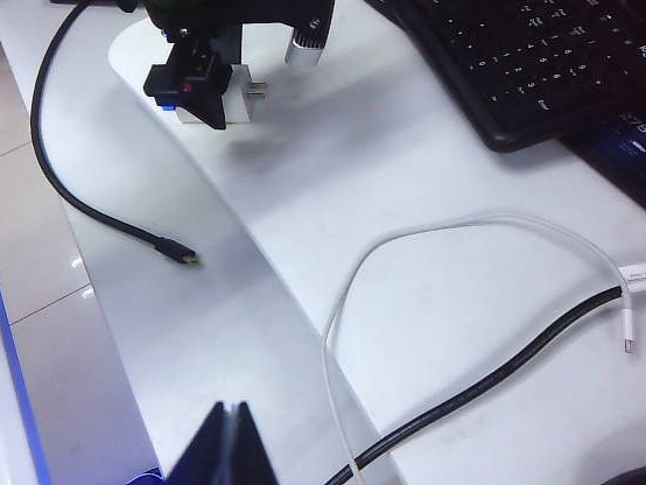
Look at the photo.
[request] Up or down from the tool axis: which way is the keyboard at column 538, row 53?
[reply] Down
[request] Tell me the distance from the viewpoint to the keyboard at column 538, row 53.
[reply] 16.2 inches
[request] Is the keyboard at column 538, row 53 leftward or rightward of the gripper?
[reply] Right
